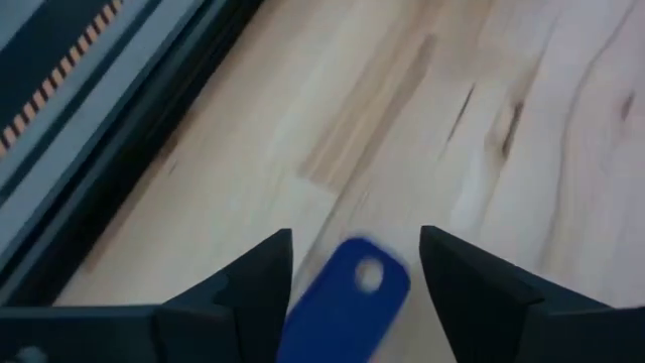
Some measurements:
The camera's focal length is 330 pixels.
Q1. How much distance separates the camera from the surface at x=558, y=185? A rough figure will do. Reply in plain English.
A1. The range from the camera to the surface at x=558, y=185 is 0.12 meters.

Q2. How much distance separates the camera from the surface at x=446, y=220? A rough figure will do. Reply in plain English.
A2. The range from the camera to the surface at x=446, y=220 is 0.12 meters.

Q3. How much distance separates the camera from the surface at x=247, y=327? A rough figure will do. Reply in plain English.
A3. The range from the camera to the surface at x=247, y=327 is 0.06 meters.

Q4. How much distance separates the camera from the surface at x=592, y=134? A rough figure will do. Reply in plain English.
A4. The range from the camera to the surface at x=592, y=134 is 0.12 meters.

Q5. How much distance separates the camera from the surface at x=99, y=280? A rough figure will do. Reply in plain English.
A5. The range from the camera to the surface at x=99, y=280 is 0.14 meters.

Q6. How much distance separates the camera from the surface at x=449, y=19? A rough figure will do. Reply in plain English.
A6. The range from the camera to the surface at x=449, y=19 is 0.15 meters.

